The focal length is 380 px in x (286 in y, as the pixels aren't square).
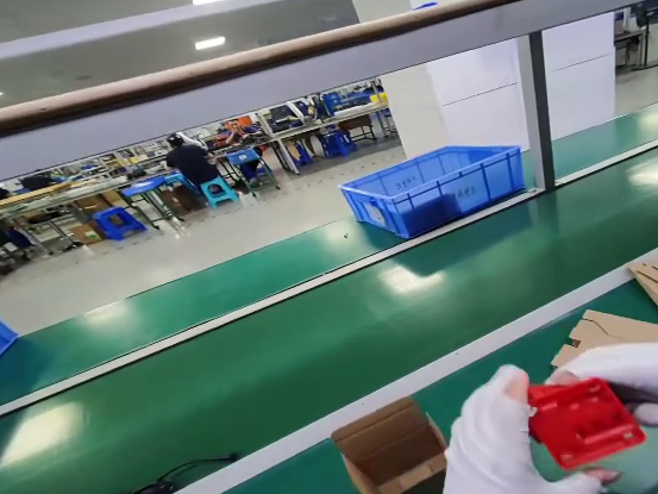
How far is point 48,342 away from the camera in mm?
1208

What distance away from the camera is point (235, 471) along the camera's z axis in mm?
526

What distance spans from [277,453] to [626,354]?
477mm

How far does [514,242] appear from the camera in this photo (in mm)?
1092

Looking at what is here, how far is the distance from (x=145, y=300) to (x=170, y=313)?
0.209m

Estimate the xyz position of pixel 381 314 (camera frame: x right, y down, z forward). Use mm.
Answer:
(111, 181, 760)

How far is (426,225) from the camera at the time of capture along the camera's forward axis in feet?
3.327

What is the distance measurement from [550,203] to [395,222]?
20.33 inches

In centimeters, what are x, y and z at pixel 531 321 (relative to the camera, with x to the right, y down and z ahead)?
(33.4, 16.1, 58.3)

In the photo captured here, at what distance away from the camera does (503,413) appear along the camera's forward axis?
0.835ft

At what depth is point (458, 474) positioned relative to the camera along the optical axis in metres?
0.261

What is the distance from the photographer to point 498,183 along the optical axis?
1.043 meters

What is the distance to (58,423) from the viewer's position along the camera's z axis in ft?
2.635

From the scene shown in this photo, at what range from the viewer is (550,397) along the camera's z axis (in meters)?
0.256

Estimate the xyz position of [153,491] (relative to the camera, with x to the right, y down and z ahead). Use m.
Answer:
(-0.233, 0.441, 0.548)
